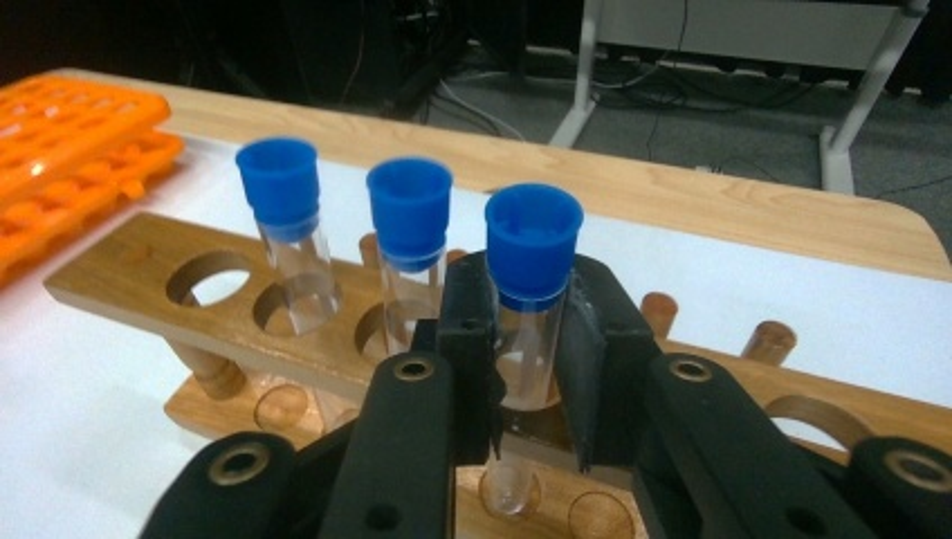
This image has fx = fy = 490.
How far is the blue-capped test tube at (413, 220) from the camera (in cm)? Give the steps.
Physical size ≈ 3.2 cm
Endpoints: (406, 157), (425, 317)
Size in pixels = sqrt((425 - 406)^2 + (317 - 157)^2) = 161 px
Distance from the camera = focal length * physical size / size in pixels = 490 * 3.2 / 161 = 9.7 cm
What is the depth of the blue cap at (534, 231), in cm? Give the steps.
Physical size ≈ 1.9 cm
Endpoints: (534, 185), (534, 308)
Size in pixels = 308 - 185 = 123 px
Distance from the camera = focal length * physical size / size in pixels = 490 * 1.9 / 123 = 7.6 cm
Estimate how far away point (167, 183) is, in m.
0.324
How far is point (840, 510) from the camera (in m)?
0.045
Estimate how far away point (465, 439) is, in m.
0.079
